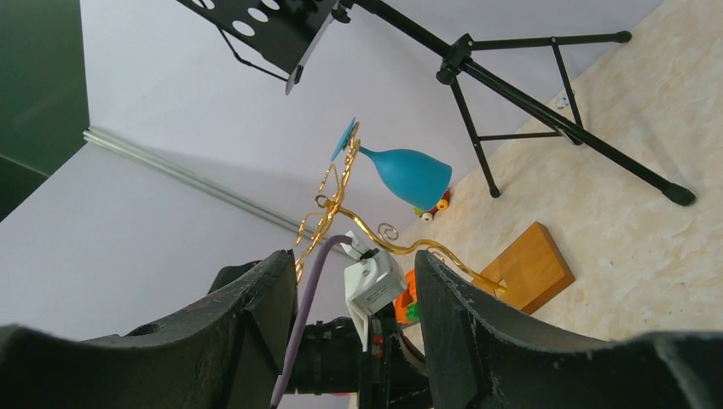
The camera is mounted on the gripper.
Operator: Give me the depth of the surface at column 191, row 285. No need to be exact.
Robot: ~96 centimetres
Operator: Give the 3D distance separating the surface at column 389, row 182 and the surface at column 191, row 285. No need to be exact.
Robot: ~68 centimetres
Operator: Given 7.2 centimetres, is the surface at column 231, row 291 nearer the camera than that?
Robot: No
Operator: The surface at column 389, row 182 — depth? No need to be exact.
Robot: ~55 centimetres
